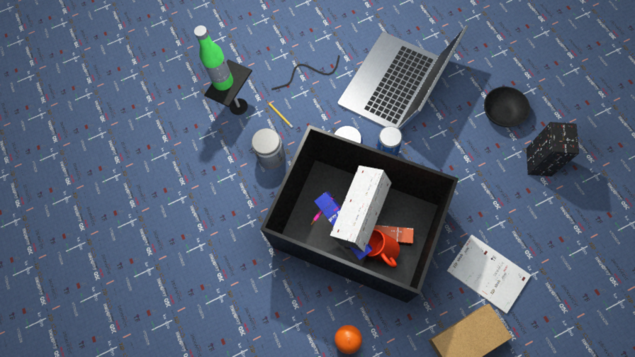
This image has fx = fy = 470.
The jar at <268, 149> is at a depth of 1.32m.
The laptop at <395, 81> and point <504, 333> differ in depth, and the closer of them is point <504, 333>.
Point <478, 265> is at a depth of 1.29m.
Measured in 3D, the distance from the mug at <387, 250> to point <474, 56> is 0.74m.
